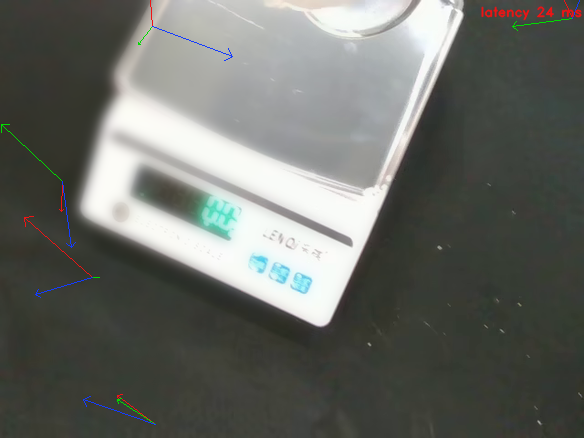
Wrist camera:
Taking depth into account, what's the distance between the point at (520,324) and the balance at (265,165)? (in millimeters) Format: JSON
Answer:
{"value_mm": 218}
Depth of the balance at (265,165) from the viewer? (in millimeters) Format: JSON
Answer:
{"value_mm": 364}
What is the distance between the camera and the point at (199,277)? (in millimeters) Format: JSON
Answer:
{"value_mm": 406}
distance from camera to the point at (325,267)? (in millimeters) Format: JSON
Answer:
{"value_mm": 369}
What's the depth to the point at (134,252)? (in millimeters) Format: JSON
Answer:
{"value_mm": 409}
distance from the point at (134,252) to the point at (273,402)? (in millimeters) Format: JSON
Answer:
{"value_mm": 147}
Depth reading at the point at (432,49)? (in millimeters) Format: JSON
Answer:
{"value_mm": 371}
